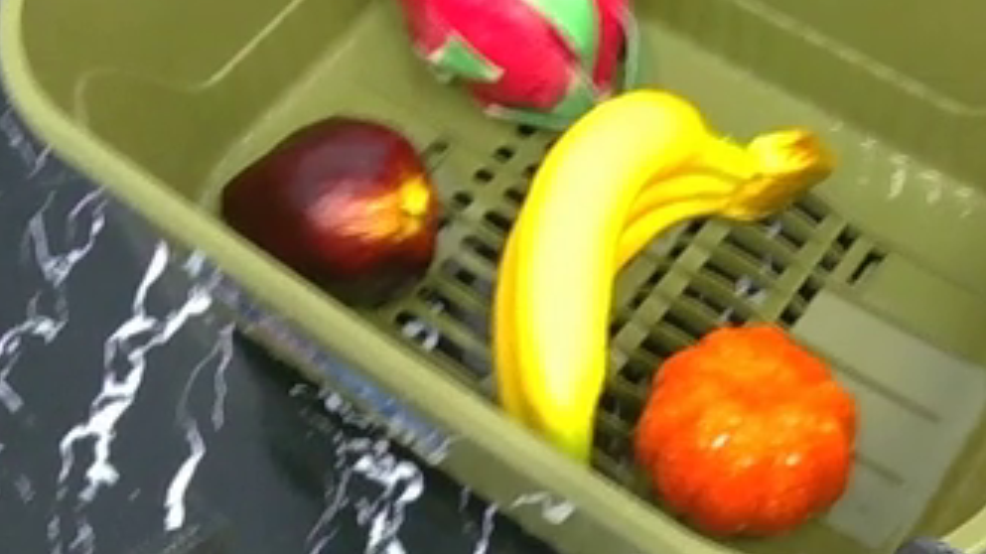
Input: For moving the orange @ [749, 427] to the dark red fruit @ [332, 204], state the direction in the image: up or down.
Output: up
Input: For horizontal centring in the photo, must the orange @ [749, 427] travel left or right?
Output: left
Input: Relative to the orange @ [749, 427], is the dark red fruit @ [332, 204] on the left or the right in the image?
Output: left
Input: In image coordinates, must the yellow banana move up or down to reach the orange @ [749, 427]?
Output: down
